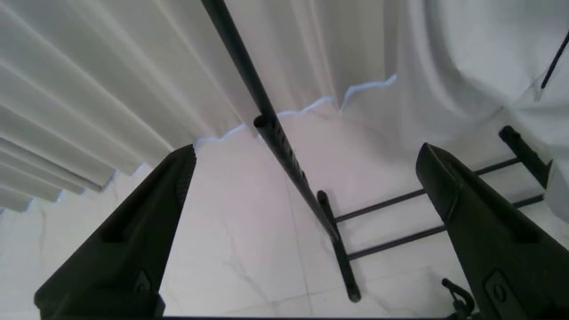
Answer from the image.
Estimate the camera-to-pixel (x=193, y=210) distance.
Maybe 1.28 metres.
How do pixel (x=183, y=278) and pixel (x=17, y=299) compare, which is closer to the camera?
Pixel (x=183, y=278) is nearer the lens.
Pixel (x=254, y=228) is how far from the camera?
Somewhere near 1.16 metres.
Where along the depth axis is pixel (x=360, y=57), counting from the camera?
Pixel (x=360, y=57) sits about 1.22 metres away.
